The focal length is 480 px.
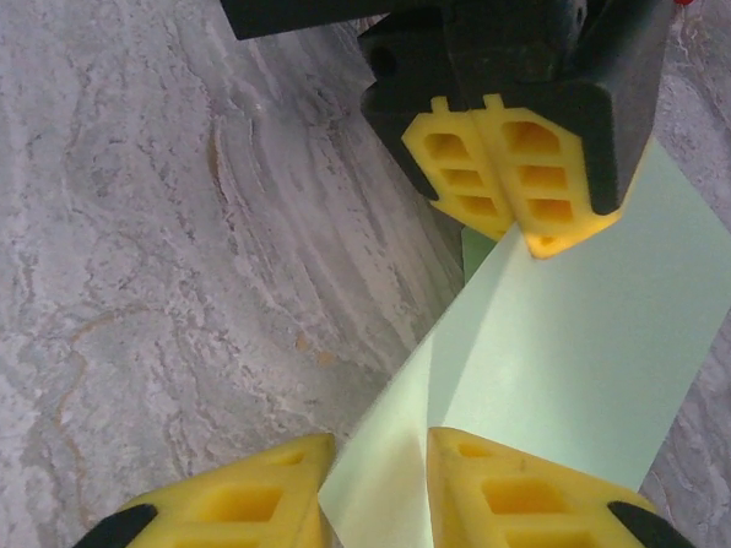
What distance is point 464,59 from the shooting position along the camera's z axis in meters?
0.081

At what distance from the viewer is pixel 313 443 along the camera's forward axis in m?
0.084

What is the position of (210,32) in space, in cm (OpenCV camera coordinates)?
(-4.8, -7.5, 14.9)

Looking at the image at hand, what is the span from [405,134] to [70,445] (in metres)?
0.099

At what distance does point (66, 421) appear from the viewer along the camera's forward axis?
0.105 meters

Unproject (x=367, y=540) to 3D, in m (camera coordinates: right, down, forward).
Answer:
(0.000, 0.049, 0.087)

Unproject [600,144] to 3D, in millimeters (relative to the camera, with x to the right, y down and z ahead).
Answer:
(42, -23, 84)

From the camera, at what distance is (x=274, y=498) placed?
72 millimetres

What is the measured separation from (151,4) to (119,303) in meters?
0.094

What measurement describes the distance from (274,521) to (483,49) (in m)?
0.077

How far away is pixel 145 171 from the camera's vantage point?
0.128m

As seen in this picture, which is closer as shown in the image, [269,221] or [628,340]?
[269,221]

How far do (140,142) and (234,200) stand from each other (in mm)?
29

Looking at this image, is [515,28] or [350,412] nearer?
[515,28]

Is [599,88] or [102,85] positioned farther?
[102,85]

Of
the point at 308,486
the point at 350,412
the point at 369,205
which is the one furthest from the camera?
the point at 369,205

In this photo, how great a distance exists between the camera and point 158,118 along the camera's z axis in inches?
5.29

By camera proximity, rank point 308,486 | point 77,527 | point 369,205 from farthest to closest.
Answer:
1. point 369,205
2. point 77,527
3. point 308,486

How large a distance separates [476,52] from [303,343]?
82 millimetres

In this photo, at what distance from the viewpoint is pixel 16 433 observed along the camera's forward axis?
0.101 metres

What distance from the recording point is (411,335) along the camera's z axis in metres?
0.140

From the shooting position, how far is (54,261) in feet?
0.374

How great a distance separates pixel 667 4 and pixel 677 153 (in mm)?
143
